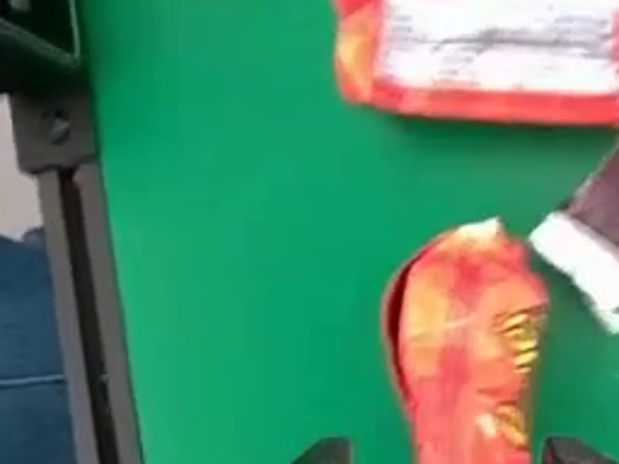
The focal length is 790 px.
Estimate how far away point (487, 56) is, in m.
0.171
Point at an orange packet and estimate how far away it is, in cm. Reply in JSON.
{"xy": [467, 383], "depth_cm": 16.8}
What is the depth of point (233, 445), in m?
0.203
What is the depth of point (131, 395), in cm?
21.0
